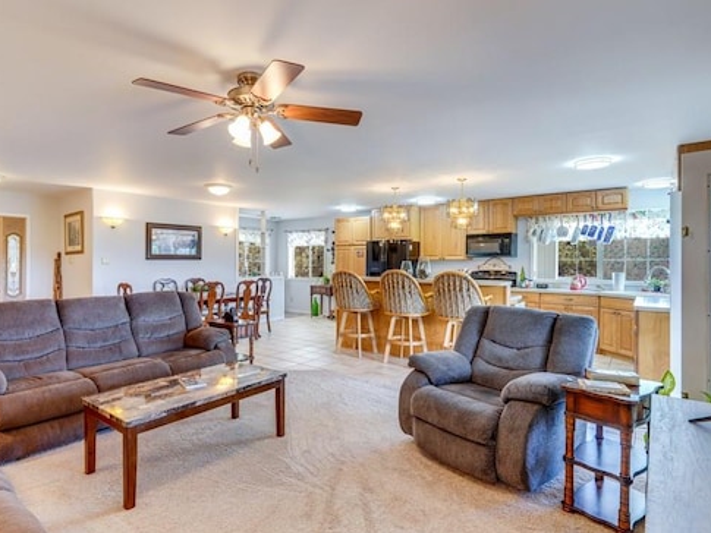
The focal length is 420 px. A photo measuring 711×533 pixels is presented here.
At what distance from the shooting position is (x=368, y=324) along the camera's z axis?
5.81 m

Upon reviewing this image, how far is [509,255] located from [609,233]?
137cm

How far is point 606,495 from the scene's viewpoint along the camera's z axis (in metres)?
2.33

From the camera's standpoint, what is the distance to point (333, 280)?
5682 mm

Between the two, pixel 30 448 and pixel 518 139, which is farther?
pixel 518 139

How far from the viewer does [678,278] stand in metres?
3.28

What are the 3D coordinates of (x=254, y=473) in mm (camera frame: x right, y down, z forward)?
(-608, 1236, 2455)

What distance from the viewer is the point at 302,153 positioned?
410cm

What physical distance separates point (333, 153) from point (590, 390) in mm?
2923

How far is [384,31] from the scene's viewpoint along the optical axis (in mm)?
1978

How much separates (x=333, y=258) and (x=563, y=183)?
5.11 metres

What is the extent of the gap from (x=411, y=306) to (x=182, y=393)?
3.04m

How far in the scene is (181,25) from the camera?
187cm

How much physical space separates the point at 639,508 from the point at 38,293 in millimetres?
7804

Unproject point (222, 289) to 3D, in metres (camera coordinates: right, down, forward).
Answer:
(-2.09, 0.36, 6.43)

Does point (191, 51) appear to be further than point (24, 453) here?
No

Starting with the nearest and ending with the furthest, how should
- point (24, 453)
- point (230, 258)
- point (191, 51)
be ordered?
point (191, 51), point (24, 453), point (230, 258)

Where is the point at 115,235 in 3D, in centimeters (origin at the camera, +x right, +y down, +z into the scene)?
(-356, -46, 600)

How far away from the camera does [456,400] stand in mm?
2603

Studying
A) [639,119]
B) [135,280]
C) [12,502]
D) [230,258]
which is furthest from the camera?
[230,258]

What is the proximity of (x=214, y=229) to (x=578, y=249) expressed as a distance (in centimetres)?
596

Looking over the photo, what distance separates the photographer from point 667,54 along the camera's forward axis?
7.68ft

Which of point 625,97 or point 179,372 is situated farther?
point 179,372
